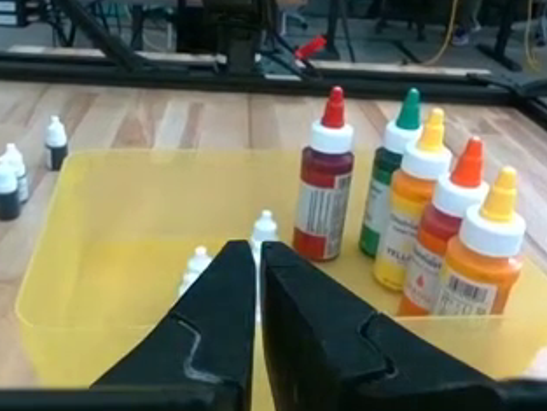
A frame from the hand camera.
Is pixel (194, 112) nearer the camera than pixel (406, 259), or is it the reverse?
Pixel (406, 259)
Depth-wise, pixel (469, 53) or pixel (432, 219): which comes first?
Pixel (432, 219)
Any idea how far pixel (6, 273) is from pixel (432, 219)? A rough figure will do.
27 centimetres
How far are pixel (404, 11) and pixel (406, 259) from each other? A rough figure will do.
484 centimetres
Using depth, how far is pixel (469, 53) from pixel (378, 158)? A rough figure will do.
484 centimetres
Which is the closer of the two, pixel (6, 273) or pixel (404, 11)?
Pixel (6, 273)
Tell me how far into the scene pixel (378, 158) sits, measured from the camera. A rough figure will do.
39 centimetres
